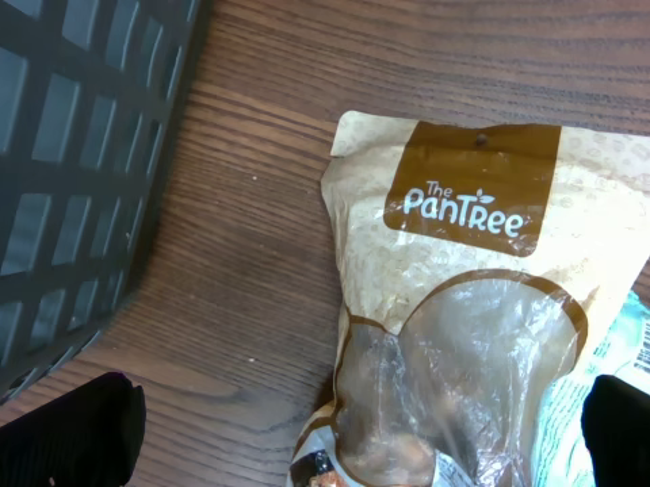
What's the camera depth reading for the surface at (451, 183)? Round it. Don't use digits.
Twenty centimetres.

Measure the straight-line distance from the surface at (484, 190) to the surface at (369, 436). Round it. Don't use digits.
Thirteen centimetres.

Is the surface at (484, 190) or is the surface at (401, 133) the farther one from the camera?
The surface at (401, 133).

how far apart the surface at (337, 172) and the surface at (448, 85)
Round it. Don't use digits.
Eight centimetres.

How far does the camera sit from the surface at (369, 436)? Round it. Don't use digits.
Twenty-one centimetres.

Quick one: depth of the surface at (629, 309)? Round it. Don't use digits.
Twenty-one centimetres.

